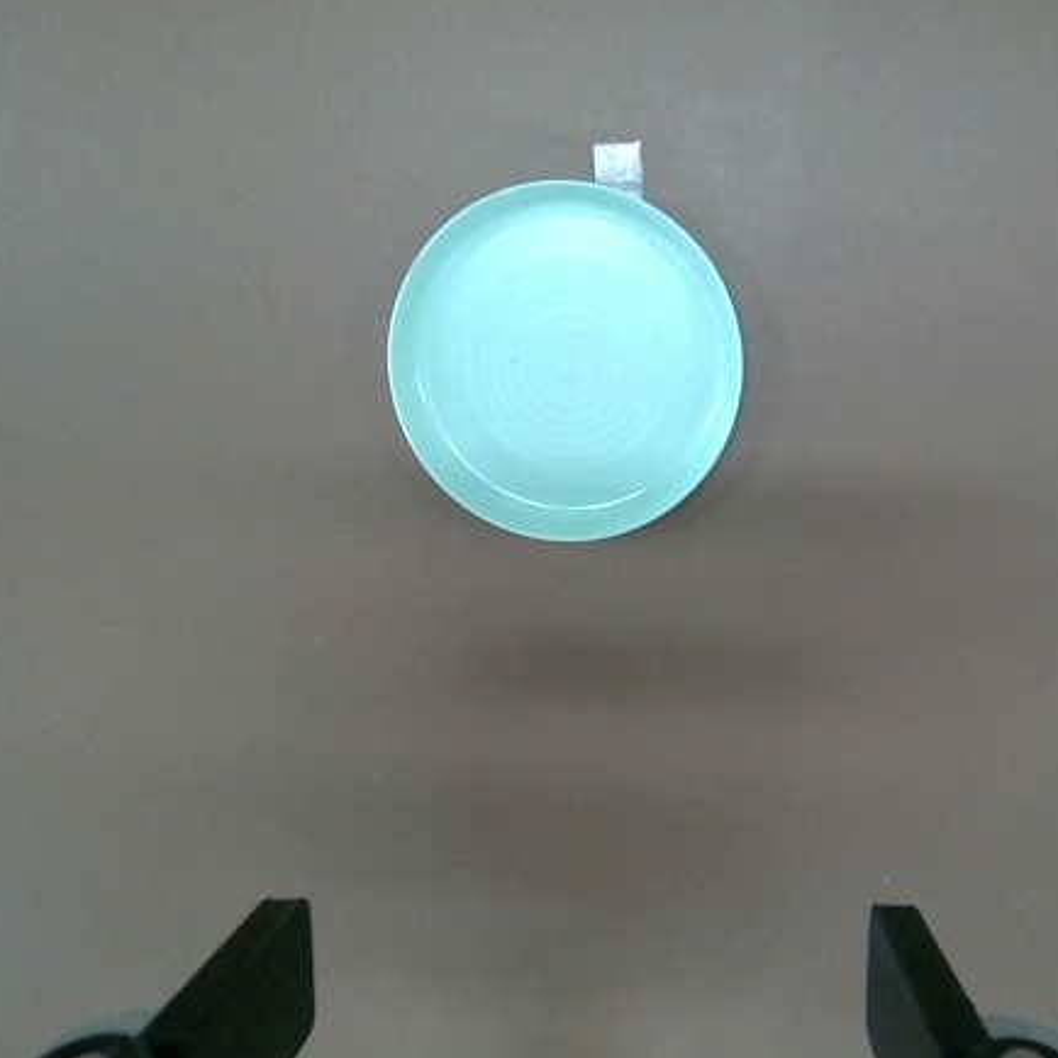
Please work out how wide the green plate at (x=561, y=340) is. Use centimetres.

Around 18.6 centimetres, I'd say.

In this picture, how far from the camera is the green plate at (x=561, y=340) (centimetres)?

Depth: 50.1 centimetres.

